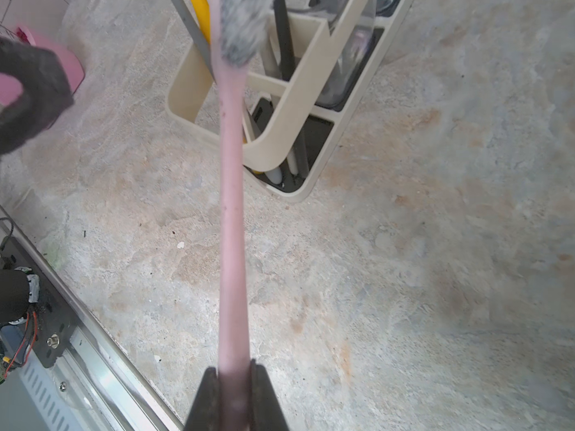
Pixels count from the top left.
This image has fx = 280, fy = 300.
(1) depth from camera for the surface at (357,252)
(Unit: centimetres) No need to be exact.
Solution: Somewhere near 24 centimetres.
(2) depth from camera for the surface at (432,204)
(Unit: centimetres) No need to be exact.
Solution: Somewhere near 23 centimetres.
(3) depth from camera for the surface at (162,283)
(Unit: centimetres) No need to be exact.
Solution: Somewhere near 28 centimetres.
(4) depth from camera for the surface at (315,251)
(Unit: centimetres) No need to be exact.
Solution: Somewhere near 25 centimetres.
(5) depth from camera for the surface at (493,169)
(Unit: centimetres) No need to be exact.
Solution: Somewhere near 23 centimetres.
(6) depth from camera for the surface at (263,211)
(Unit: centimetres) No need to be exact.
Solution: Somewhere near 26 centimetres.
